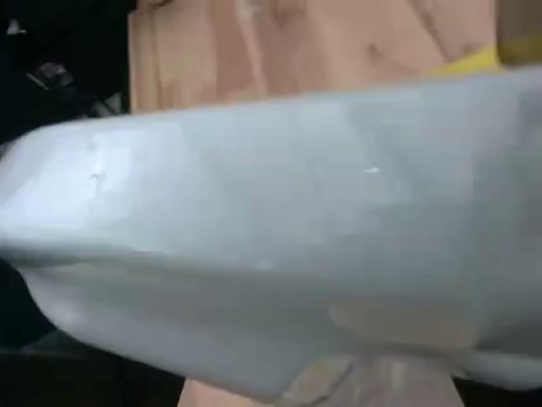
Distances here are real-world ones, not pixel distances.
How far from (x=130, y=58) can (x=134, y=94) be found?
0.084 metres

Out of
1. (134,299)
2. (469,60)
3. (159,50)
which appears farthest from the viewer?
(159,50)

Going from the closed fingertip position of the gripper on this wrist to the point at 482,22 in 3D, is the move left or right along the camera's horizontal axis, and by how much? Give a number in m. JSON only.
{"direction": "right", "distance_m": 0.178}

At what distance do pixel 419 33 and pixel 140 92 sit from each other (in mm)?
363

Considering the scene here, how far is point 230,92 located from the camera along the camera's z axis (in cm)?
43.2

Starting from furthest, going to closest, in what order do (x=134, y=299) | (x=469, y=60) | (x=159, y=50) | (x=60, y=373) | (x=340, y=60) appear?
(x=159, y=50)
(x=340, y=60)
(x=469, y=60)
(x=134, y=299)
(x=60, y=373)

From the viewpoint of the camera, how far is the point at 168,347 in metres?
0.071

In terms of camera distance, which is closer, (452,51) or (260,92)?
(452,51)

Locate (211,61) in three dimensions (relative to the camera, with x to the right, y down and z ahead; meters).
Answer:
(-0.076, -0.181, 0.468)

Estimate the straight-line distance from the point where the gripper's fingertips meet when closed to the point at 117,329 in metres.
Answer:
0.060

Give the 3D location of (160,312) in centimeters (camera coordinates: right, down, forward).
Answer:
(-2.1, 2.1, 7.0)

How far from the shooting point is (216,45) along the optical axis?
0.478 meters

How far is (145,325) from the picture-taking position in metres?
0.068

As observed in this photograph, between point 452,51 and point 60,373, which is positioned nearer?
point 60,373

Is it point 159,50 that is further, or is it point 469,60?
point 159,50

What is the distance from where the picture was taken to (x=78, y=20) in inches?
26.59

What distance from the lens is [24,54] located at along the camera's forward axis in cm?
70.5

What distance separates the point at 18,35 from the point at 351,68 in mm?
671

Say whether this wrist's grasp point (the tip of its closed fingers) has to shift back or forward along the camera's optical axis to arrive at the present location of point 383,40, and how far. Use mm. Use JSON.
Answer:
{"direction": "forward", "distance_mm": 256}

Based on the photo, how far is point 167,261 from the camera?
2.41 inches

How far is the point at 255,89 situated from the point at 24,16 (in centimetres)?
56.4

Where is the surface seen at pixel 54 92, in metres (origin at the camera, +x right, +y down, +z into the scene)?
(-0.996, -0.512, 1.691)

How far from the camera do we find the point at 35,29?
2.320ft

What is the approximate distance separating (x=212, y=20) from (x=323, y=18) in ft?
0.556

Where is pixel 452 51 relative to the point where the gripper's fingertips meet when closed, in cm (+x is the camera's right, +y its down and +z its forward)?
(15.1, -15.6, 21.8)

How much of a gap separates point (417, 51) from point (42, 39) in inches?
27.82

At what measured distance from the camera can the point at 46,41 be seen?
0.705 m
